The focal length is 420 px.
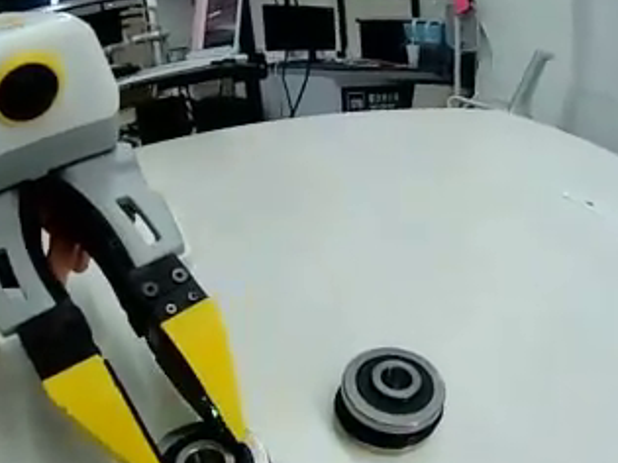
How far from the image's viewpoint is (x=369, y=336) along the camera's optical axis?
0.202 metres

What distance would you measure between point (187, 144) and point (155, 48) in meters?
4.287

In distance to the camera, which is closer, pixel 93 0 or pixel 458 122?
pixel 458 122

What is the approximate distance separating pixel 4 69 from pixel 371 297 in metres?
0.206

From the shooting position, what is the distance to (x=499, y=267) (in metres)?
0.272

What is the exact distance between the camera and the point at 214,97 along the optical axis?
2.798 metres

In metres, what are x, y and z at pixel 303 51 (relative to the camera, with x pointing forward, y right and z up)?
(2.666, 0.024, 1.225)

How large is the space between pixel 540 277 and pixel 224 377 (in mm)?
239

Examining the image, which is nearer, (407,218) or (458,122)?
(407,218)

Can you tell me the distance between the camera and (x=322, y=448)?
0.461ft

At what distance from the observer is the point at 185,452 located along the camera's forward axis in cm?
11.5

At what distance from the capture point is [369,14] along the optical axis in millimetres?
3693

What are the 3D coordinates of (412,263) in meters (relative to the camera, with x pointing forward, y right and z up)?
(0.269, 0.069, -0.019)

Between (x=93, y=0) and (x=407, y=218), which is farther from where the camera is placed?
(x=93, y=0)

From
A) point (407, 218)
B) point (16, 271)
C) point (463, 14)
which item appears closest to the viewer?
point (16, 271)

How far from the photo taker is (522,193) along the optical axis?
0.425m

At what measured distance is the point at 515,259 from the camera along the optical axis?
284mm

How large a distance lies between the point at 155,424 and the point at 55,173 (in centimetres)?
11.0

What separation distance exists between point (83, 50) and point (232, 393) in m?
0.128

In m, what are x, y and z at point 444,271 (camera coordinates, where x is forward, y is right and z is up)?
(0.261, 0.089, -0.022)

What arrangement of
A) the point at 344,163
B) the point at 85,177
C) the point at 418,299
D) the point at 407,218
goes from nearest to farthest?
the point at 85,177 < the point at 418,299 < the point at 407,218 < the point at 344,163

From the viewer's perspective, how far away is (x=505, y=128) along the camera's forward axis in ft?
2.604

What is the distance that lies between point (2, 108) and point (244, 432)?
0.439 feet
